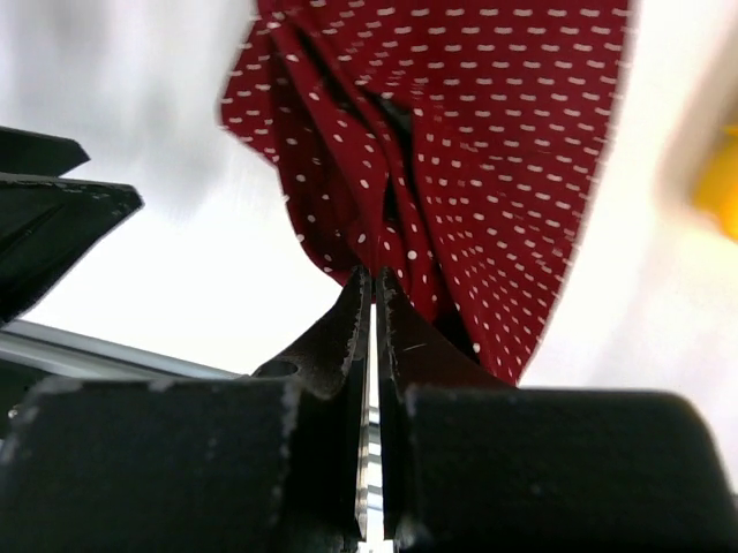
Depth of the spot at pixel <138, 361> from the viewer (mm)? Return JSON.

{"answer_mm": 355}

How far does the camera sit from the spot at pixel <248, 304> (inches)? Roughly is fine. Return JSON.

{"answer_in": 14}

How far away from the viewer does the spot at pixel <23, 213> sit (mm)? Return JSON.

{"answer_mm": 188}

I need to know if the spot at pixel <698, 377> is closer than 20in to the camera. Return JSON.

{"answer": true}

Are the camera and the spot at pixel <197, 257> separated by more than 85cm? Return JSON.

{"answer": false}

